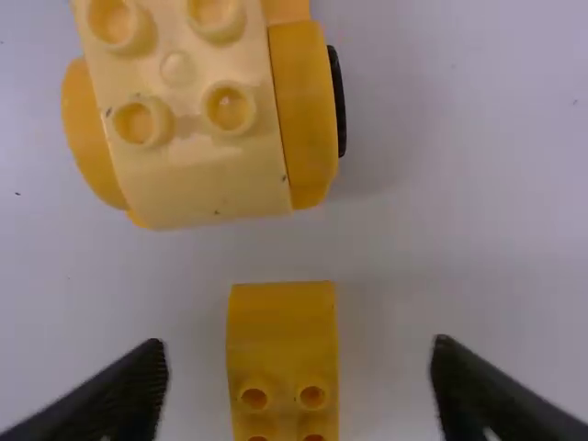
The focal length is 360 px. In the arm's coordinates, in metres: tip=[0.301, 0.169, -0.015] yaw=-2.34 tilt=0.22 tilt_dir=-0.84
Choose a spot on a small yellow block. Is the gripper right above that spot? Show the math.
Small yellow block: pixel (282, 317)
Going straight down, the gripper lands at: (297, 356)
Offset right in the image ≈ -0.004 m
Offset up in the image ≈ 0.009 m
Image right, in the arm's axes = (cos(yaw), sin(yaw)) = (cos(-2.34), sin(-2.34)) = (-0.696, -0.718)
Image up, in the arm's axes = (-sin(yaw), cos(yaw)) = (0.718, -0.696)
Move = offset right × image right + offset up × image up = -0.004 × (-0.696, -0.718) + 0.009 × (0.718, -0.696) = (0.009, -0.003) m
Goal = tip + move = (0.301, 0.169) + (0.009, -0.003) = (0.310, 0.166) m
Length of the move = √(0.009² + (-0.003)²) = 0.009 m
Lined up (within 0.02 m)? 0.009 < 0.02, so yes
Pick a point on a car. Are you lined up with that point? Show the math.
Car: pixel (201, 175)
Going straight down, the gripper lands at: (297, 356)
Offset right in the image ≈ -0.018 m
Offset up in the image ≈ 0.050 m
Image right, in the arm's axes = (cos(yaw), sin(yaw)) = (cos(-2.34), sin(-2.34)) = (-0.696, -0.718)
Image up, in the arm's axes = (-sin(yaw), cos(yaw)) = (0.718, -0.696)
Move = offset right × image right + offset up × image up = -0.018 × (-0.696, -0.718) + 0.050 × (0.718, -0.696) = (0.048, -0.022) m
Goal = tip + move = (0.301, 0.169) + (0.048, -0.022) = (0.349, 0.147) m
Length of the move = √(0.048² + (-0.022)²) = 0.053 m
Lined up (within 0.02 m)? 0.053 ≥ 0.02, so no
